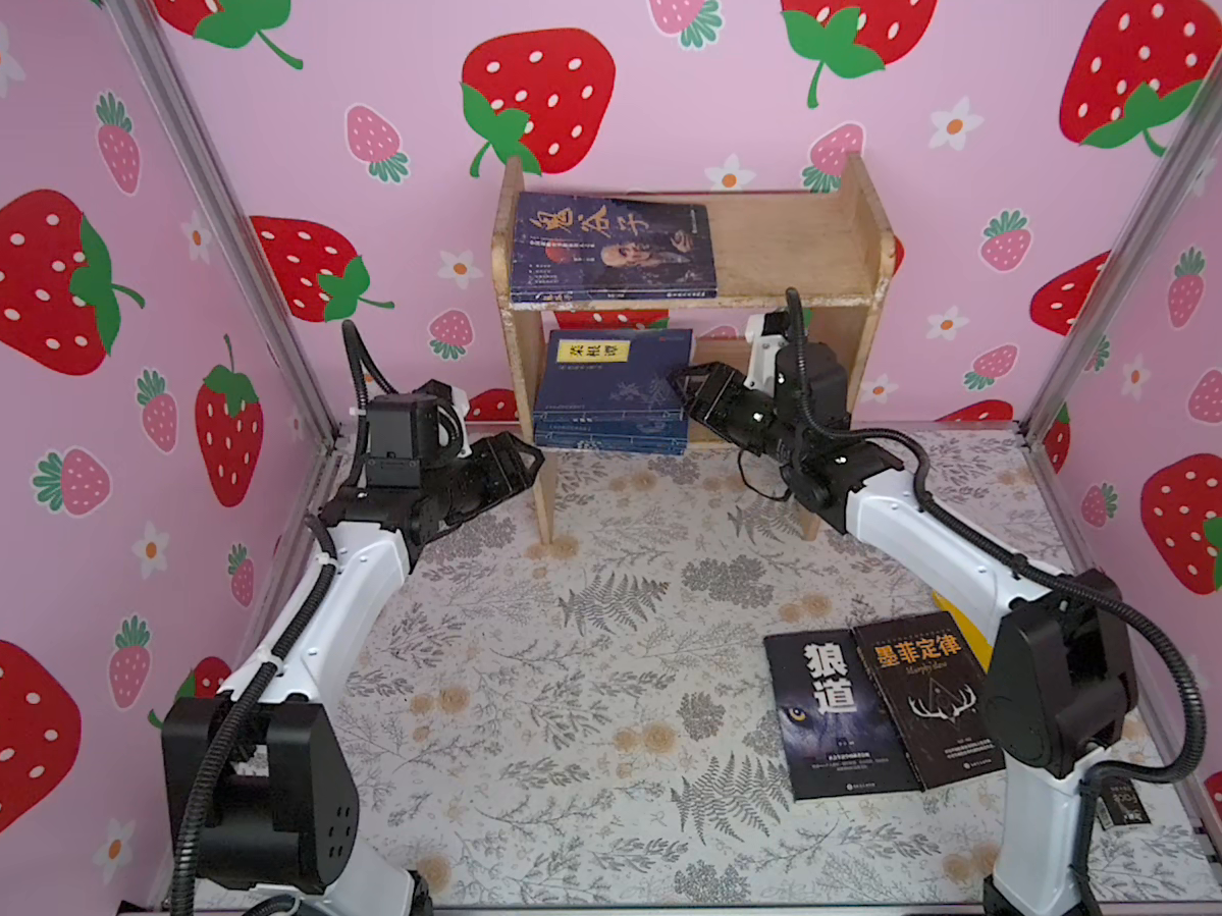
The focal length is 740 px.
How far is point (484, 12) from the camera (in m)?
0.820
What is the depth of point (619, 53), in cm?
85.1
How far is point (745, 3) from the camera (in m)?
0.812
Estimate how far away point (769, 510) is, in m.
1.135
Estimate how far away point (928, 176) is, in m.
0.929
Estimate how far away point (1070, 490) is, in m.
1.207
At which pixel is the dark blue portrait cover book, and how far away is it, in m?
(566, 247), 0.787 m
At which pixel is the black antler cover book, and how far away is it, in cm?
(917, 665), 94.4 cm
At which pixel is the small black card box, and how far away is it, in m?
(1126, 808), 0.834 m
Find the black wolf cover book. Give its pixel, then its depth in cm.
(839, 740), 88.6 cm
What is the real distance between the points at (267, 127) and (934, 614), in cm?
105.0
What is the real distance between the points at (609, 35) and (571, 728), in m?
0.811
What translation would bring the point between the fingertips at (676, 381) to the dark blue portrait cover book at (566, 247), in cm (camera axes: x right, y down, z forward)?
-12.0, -13.0, -7.7
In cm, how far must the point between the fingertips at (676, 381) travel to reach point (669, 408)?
3.3
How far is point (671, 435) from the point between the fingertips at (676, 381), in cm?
6.7
